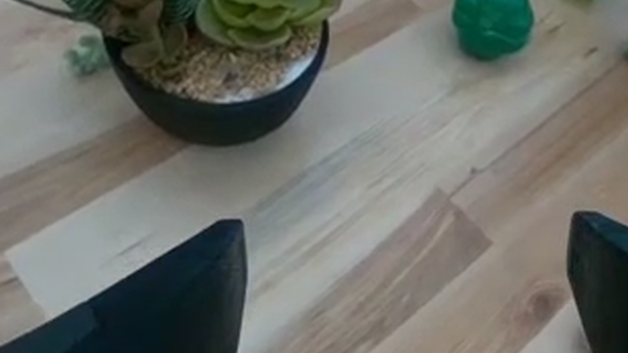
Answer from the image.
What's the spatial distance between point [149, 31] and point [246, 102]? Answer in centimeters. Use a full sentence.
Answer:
The direct distance between point [149, 31] and point [246, 102] works out to 4.9 centimeters.
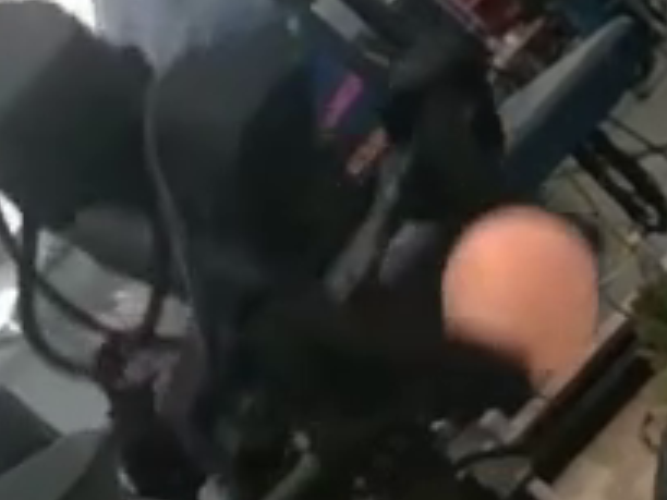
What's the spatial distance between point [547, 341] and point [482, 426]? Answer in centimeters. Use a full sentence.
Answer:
The direct distance between point [547, 341] and point [482, 426] works out to 54.7 centimeters.
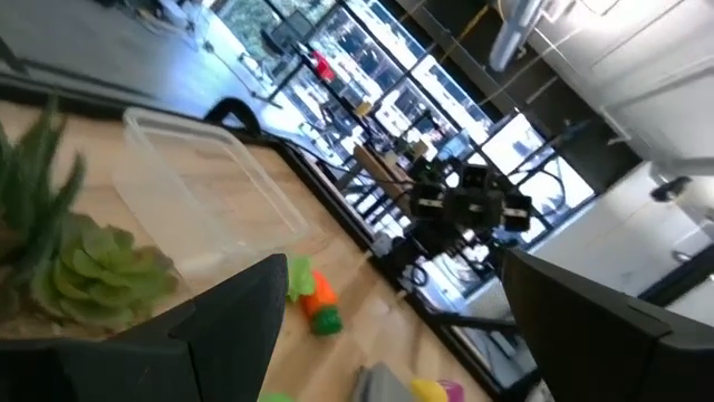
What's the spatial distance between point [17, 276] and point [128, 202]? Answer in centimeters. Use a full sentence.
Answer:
The direct distance between point [17, 276] and point [128, 202] works out to 21.2 centimeters.
